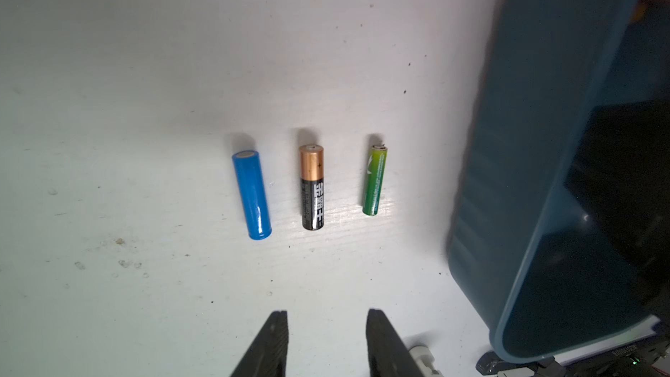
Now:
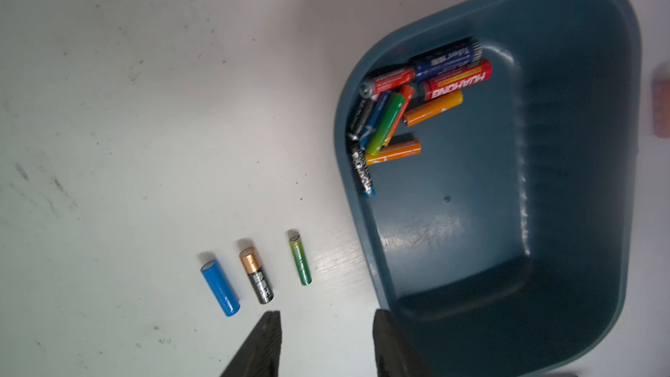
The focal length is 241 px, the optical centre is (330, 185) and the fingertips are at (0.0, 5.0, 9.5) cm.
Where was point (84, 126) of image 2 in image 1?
out of view
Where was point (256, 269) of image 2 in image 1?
[317, 177]
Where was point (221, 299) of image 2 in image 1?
[250, 211]
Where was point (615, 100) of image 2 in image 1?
out of view
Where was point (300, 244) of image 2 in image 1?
[384, 157]
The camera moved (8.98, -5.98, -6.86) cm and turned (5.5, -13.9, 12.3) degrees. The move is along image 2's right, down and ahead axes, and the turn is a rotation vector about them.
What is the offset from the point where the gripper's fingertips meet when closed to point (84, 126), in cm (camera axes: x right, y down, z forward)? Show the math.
Same point in image 1: out of view, so can't triangulate
Depth ≈ 17.4 cm
Right of the camera ≈ -17.8 cm
Down from the camera ≈ -4.0 cm
Offset = (right, down, depth) - fingertips = (-17.8, -4.0, 17.4) - (0.0, 5.0, 9.5) = (-17.8, -9.0, 7.9) cm
If I closed now, would that point be between the fingertips? no
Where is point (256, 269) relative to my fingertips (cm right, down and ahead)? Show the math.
Same point in image 1: (317, 177)
Lens distortion: small
Without the rotation = (317, 177) rotated by (-5.5, 13.9, -12.3) degrees = (377, 197)
Shift in x = 377 - 256 = 121 px
Pixels from centre = 377 - 330 = 47 px
Depth = (focal length * move right - pixels from centre * move ahead) / shift = (241 * 8.98 - 47 * (-6.86)) / 121 = (2164.18 - (-322.42)) / 121 = 2486.6 / 121 = 20.6 cm
Right of the camera ≈ -6.3 cm
Down from the camera ≈ 6.7 cm
Offset = (right, down, depth) - fingertips = (-6.3, 6.7, 20.6) - (0.0, 5.0, 9.5) = (-6.3, 1.7, 11.1) cm
If I closed now, would that point be between the fingertips? no
